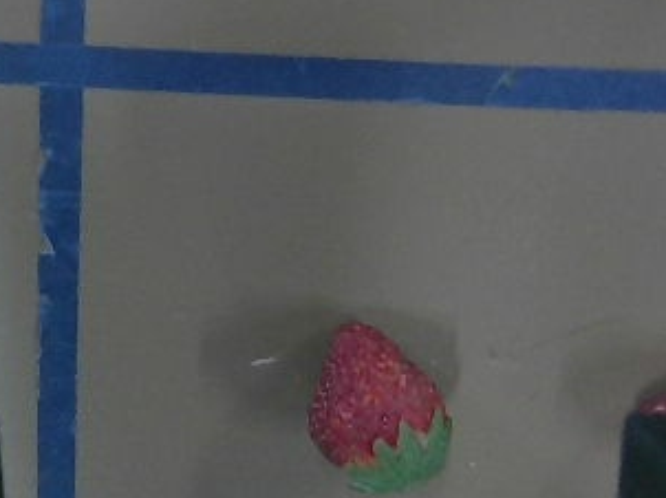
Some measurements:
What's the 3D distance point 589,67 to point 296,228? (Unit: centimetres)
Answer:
7.6
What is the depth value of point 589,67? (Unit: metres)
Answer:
0.236
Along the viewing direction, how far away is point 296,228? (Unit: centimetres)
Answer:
24.3
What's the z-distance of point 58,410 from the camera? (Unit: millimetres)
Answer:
254
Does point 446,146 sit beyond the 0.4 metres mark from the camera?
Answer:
No.
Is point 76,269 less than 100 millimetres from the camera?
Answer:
No.
